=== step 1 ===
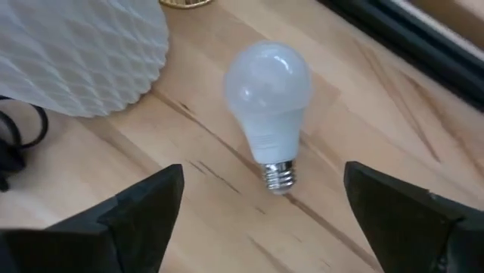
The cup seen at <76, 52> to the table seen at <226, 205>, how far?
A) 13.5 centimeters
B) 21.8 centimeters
A
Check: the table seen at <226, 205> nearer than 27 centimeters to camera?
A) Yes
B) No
A
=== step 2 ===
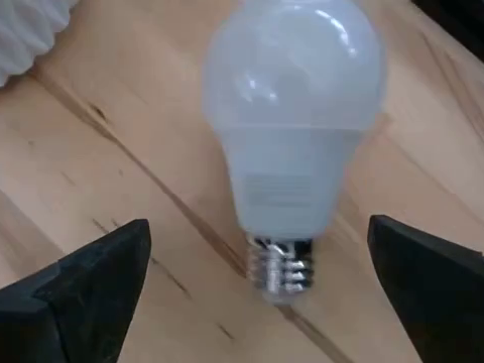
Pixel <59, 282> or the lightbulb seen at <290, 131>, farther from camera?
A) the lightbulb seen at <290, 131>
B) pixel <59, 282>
A
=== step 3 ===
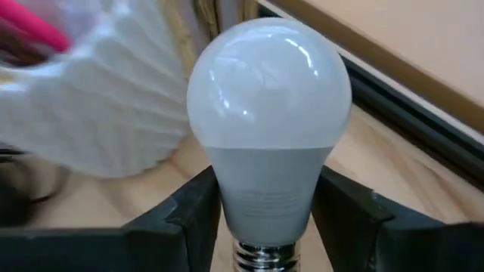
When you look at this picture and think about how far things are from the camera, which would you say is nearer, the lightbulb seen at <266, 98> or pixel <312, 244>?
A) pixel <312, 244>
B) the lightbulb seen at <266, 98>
B
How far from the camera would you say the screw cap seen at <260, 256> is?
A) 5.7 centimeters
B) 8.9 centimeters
B
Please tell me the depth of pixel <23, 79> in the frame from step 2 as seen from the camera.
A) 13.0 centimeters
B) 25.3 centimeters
A
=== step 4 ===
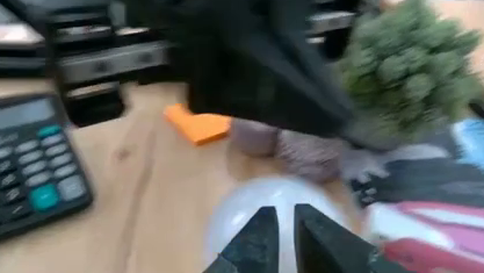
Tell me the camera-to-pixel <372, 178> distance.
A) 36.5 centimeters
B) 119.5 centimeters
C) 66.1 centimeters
A
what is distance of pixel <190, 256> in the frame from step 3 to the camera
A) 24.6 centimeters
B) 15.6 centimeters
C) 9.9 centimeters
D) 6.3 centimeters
D
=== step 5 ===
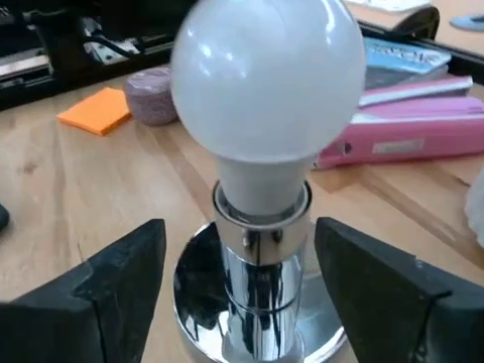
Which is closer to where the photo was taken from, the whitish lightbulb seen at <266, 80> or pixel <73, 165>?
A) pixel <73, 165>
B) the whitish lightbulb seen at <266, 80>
B
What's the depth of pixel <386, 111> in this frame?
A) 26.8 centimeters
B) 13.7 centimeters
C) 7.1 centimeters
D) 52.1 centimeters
A
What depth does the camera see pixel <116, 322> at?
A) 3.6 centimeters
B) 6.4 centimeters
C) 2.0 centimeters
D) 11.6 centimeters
B
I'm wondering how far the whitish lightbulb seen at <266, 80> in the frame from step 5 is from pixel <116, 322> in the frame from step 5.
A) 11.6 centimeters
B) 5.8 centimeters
B
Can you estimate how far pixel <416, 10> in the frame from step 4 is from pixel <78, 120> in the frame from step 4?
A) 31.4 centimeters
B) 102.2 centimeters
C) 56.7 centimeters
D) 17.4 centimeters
A
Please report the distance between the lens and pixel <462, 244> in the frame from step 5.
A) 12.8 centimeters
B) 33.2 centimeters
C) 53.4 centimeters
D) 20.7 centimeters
D
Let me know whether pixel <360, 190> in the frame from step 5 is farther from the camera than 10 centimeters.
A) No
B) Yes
B
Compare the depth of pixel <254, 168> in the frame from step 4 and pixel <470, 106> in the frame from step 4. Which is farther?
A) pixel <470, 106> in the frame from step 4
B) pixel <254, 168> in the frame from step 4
A
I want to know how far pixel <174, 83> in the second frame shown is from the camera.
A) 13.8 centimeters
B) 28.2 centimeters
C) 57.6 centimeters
A
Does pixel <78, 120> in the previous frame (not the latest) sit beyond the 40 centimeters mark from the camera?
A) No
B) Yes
A
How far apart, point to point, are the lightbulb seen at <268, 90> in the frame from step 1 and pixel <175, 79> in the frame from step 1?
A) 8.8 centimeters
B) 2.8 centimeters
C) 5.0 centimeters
A
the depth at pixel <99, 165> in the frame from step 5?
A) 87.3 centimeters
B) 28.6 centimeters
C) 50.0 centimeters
B
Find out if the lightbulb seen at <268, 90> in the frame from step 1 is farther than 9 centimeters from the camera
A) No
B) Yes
B
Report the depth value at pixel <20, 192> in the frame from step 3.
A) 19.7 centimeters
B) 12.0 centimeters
A
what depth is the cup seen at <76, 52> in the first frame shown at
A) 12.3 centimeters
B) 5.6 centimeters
A
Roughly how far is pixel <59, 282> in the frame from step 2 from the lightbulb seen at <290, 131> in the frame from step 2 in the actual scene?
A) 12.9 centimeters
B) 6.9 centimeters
B
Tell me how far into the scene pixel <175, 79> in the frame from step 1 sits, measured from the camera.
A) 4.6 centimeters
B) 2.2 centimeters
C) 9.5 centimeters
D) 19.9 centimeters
D
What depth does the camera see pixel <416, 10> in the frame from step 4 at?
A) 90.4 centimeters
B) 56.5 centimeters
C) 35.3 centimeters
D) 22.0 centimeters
C
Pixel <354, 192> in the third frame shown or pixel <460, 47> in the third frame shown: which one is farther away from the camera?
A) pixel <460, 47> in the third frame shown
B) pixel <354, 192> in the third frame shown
A
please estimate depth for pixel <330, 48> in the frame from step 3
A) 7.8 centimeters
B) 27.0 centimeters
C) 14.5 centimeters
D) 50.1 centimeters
A
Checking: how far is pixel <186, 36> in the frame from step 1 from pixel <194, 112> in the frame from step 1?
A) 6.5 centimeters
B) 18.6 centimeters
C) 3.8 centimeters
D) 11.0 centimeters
A
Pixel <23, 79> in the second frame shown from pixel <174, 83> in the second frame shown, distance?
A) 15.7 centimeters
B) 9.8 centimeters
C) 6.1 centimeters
C
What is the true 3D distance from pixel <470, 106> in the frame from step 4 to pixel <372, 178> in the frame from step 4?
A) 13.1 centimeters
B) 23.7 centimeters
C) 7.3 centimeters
B
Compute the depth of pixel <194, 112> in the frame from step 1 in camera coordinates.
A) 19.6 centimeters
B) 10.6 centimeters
A
